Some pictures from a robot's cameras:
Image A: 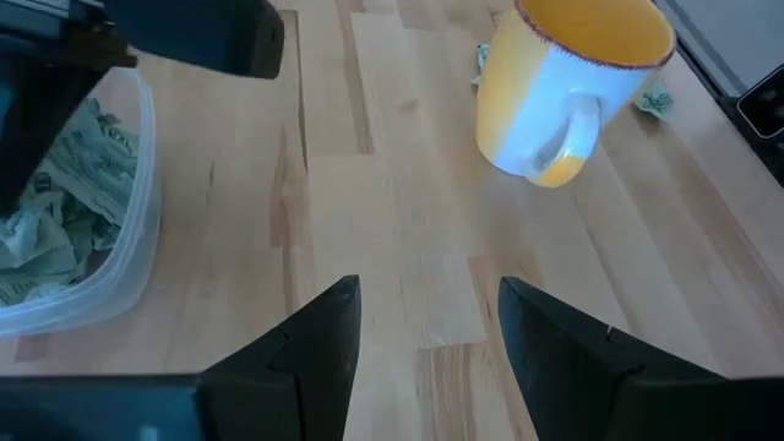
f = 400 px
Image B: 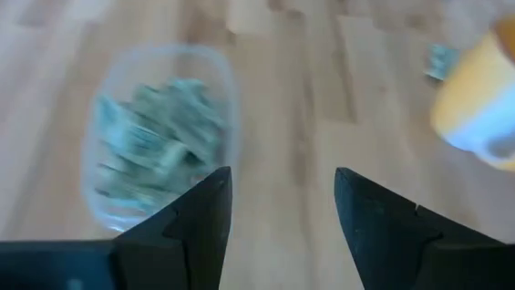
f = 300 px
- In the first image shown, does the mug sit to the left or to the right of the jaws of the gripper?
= right
